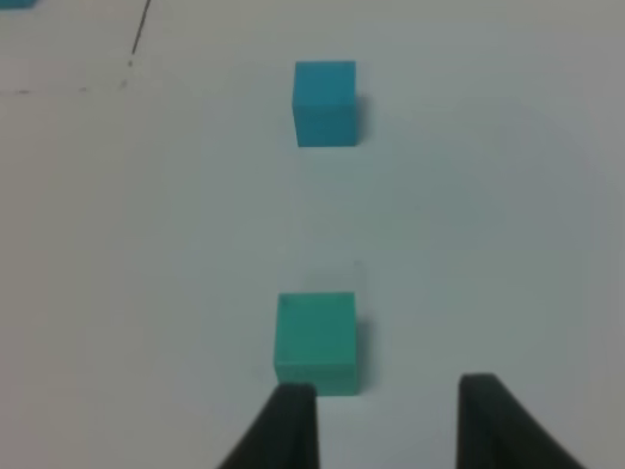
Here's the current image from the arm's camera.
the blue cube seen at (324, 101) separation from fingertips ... 35.3 centimeters
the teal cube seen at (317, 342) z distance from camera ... 35.3 centimeters
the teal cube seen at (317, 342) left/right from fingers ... left 2.1 centimeters
